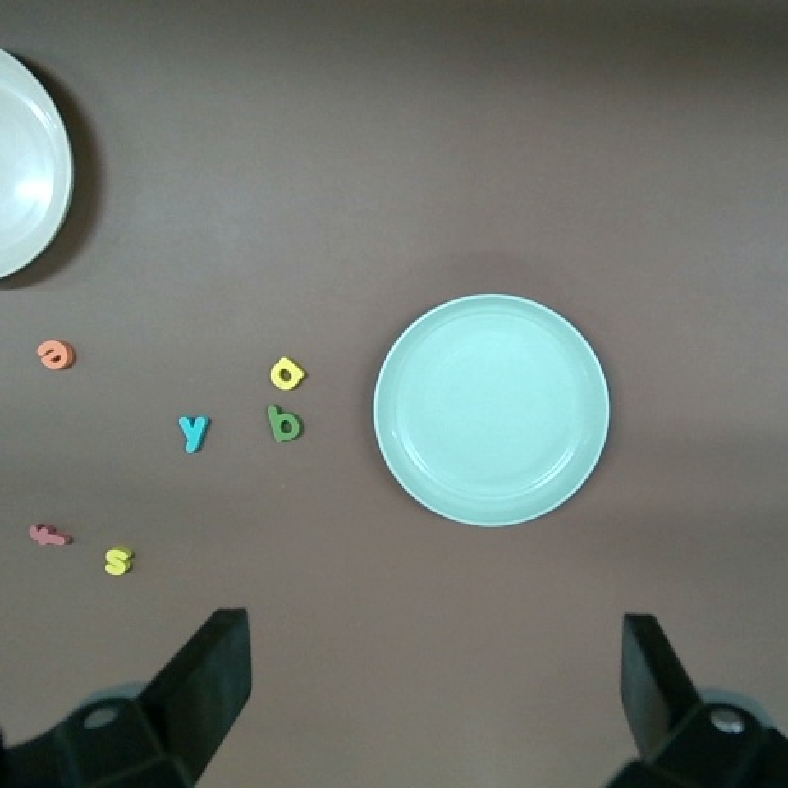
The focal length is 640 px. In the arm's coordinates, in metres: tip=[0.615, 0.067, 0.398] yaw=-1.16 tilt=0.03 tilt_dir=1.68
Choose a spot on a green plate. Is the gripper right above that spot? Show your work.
Green plate: at (491, 409)
Where the gripper would land: (478, 416)
Error right in the picture ≈ 0.012 m
Error up in the picture ≈ 0.006 m
Picture right, in the arm's axes = (cos(yaw), sin(yaw)) = (cos(-1.16), sin(-1.16)) = (0.399, -0.917)
Picture up, in the arm's axes = (-sin(yaw), cos(yaw)) = (0.917, 0.399)
Move = error right × picture right + error up × picture up = 0.012 × (0.399, -0.917) + 0.006 × (0.917, 0.399) = (0.010, -0.009) m
New position = tip + move = (0.615, 0.067) + (0.010, -0.009) = (0.625, 0.058) m
Distance to move = √(0.010² + (-0.009)²) = 0.013 m
Lined up (within 0.02 m)? 0.013 < 0.02, so yes
